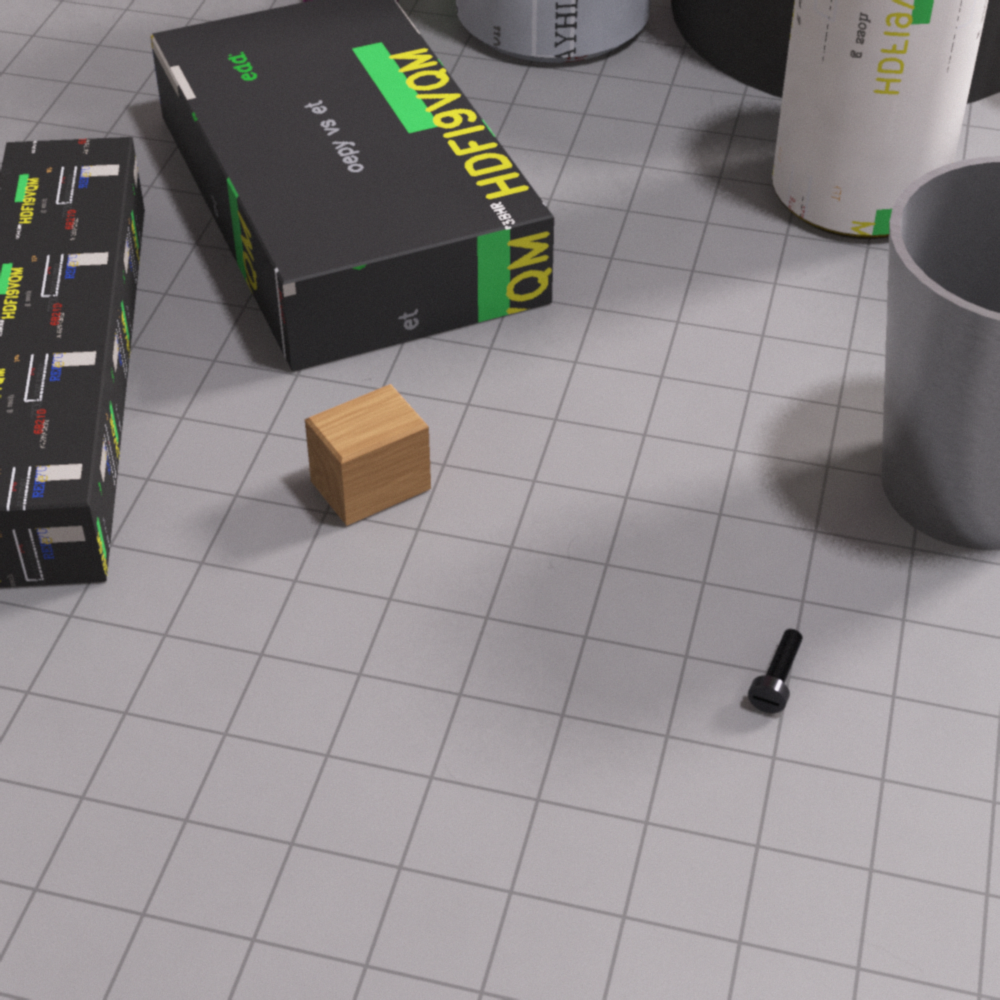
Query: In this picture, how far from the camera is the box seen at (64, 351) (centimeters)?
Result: 57.8 centimeters, roughly.
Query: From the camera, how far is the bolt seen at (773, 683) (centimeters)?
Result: The bolt seen at (773, 683) sits about 51.1 centimeters away.
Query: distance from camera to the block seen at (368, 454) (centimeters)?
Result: Estimated at 55.5 centimeters.
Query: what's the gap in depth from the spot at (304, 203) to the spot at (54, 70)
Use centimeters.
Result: Something like 13.3 centimeters.
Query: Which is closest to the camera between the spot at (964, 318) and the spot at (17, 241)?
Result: The spot at (964, 318), I think.
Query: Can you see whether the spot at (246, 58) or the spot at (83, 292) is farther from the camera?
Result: the spot at (246, 58)
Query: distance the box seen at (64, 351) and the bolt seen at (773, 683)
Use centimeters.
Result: Close to 24.7 centimeters.
